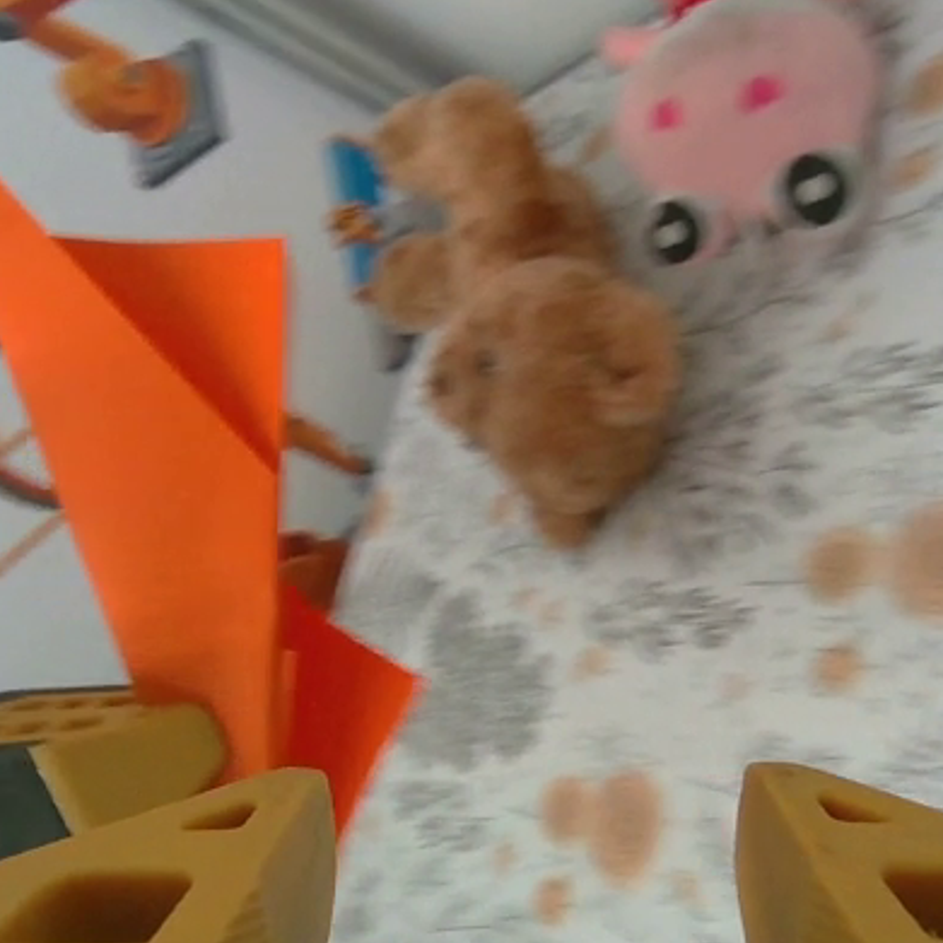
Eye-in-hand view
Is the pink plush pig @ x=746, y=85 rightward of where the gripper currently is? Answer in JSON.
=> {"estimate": true}
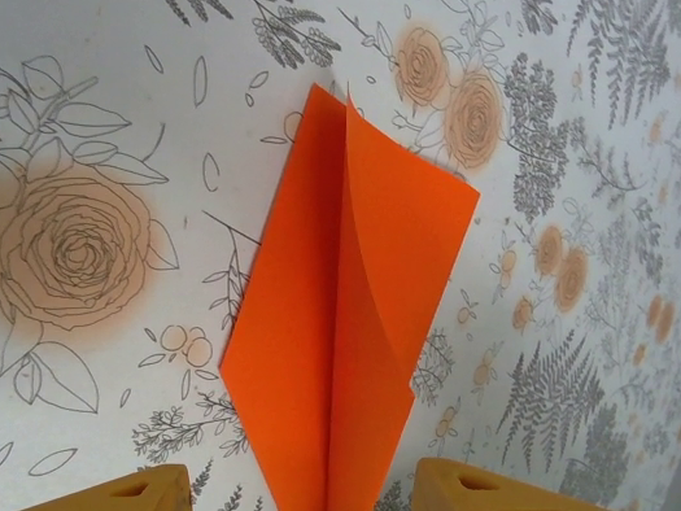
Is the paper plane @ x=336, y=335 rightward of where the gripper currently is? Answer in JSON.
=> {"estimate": true}
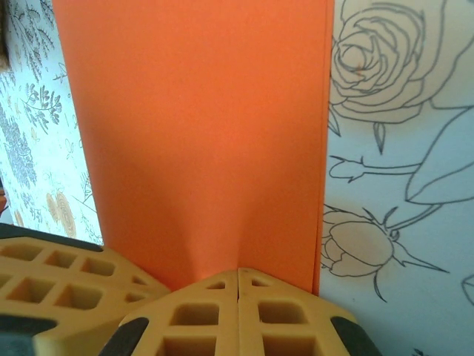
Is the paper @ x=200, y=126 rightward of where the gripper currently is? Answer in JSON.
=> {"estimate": false}
